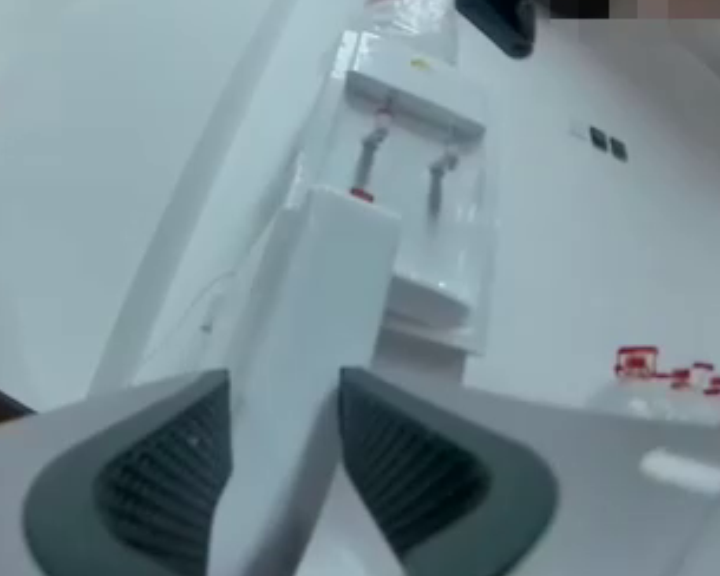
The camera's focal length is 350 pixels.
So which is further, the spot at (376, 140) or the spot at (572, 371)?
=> spot at (572, 371)
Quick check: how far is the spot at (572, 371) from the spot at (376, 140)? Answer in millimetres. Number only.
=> 910
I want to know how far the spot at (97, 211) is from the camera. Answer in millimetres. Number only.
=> 470
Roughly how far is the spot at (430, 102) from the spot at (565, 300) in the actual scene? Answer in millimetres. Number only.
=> 797
